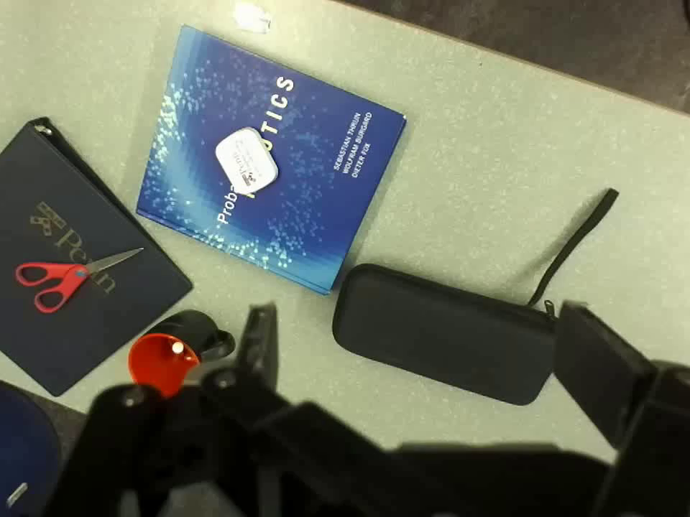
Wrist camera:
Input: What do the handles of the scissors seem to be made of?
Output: Red plastic
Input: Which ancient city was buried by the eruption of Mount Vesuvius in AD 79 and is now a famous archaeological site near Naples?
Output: The city was Pompeii.
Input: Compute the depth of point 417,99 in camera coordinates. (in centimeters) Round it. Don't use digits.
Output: fifty-three centimetres
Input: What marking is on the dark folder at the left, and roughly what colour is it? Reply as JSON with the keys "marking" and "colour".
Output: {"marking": "the word Penn with an emblem", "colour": "gold"}
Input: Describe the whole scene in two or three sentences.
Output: A pale speckled tabletop is seen from above, holding a blue robotics textbook with a small white object on it, a dark Penn folder with red-handled scissors on top, a mug and a black zip case with a wrist strap. Dark gripper parts fill the bottom edge and right side of the view. A bit of dark floor shows beyond the table at the top right.
